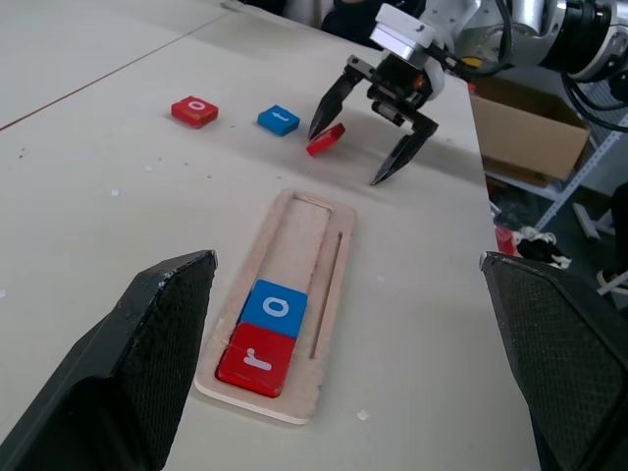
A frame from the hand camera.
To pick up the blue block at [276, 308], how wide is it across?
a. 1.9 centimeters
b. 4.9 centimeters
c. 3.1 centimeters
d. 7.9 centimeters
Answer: c.
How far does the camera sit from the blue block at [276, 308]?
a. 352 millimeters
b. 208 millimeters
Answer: b.
